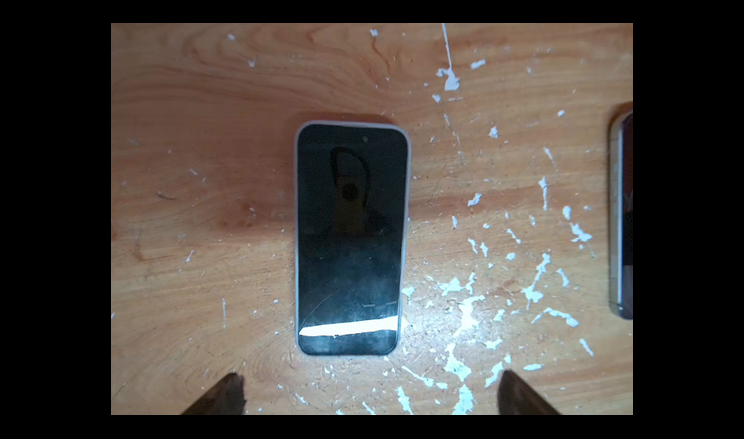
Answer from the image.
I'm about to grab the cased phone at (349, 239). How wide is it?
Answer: approximately 7.4 cm
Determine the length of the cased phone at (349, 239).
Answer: approximately 14.8 cm
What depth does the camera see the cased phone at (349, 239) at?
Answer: approximately 17.3 cm
